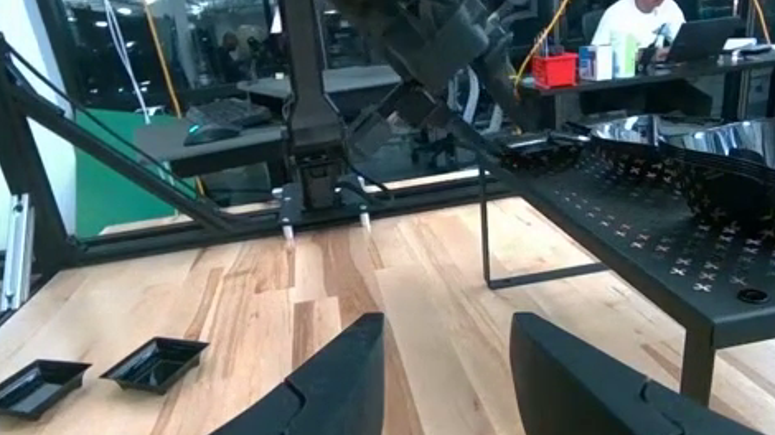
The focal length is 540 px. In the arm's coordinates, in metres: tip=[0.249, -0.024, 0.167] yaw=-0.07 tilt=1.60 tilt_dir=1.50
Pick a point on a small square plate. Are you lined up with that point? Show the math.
Small square plate: at (157, 364)
Where the gripper would land if lowered straight down: below the picture
Error right in the picture: about -0.247 m
Error up in the picture: about 0.292 m
Picture right, in the arm's axes = (cos(yaw), sin(yaw)) = (cos(-0.07), sin(-0.07)) = (0.998, -0.070)
Picture up, in the arm's axes = (-sin(yaw), cos(yaw)) = (0.070, 0.998)
Move = error right * picture right + error up * picture up = -0.247 * (0.998, -0.070) + 0.292 * (0.070, 0.998) = (-0.226, 0.309) m
Goal = tip + move = (0.249, -0.024) + (-0.226, 0.309) = (0.023, 0.285) m
Length of the move = sqrt((-0.226)^2 + 0.309^2) = 0.383 m
Lined up (within 0.02 m)? 0.383 >= 0.02, so no
